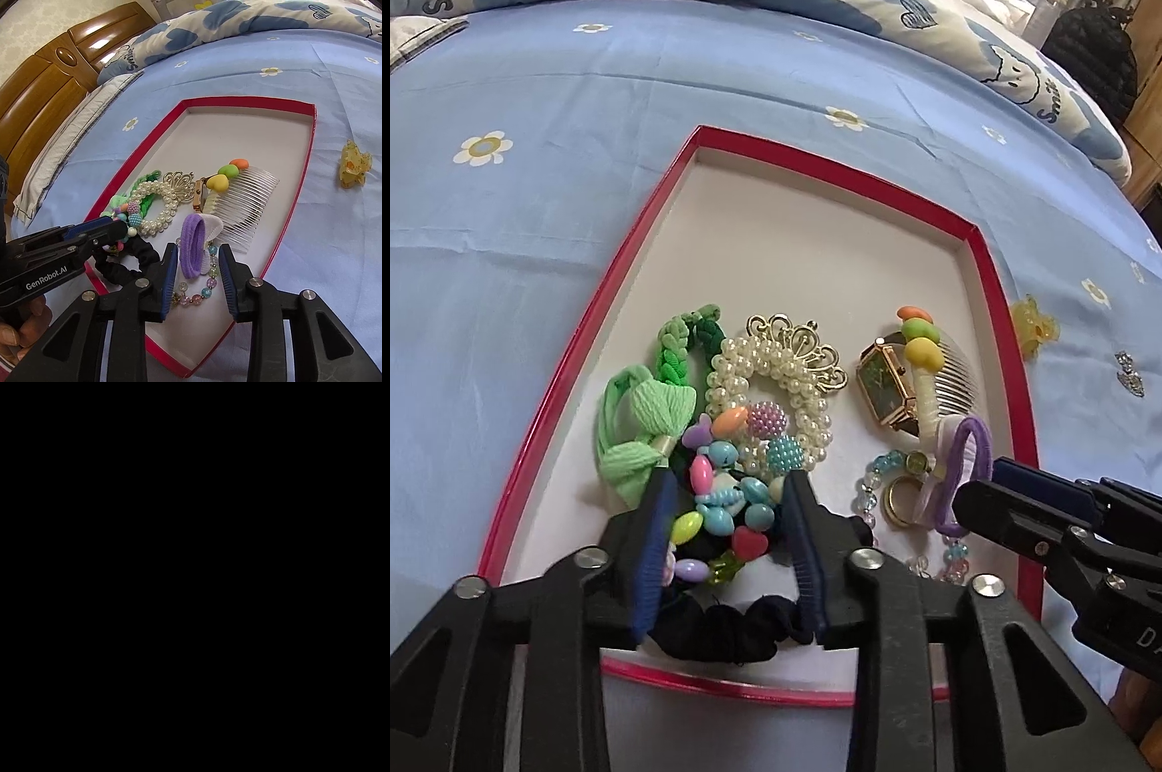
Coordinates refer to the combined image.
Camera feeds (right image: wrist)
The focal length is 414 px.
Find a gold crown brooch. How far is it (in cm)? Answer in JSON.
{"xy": [807, 345], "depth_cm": 19.3}
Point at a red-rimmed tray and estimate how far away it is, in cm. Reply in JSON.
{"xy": [991, 312], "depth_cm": 22.2}
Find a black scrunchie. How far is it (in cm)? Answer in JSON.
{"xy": [728, 626], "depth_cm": 11.4}
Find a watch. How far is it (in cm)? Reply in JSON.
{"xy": [885, 386], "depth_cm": 17.7}
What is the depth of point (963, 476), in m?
0.148
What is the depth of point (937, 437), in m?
0.158
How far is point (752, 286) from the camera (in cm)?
20.8
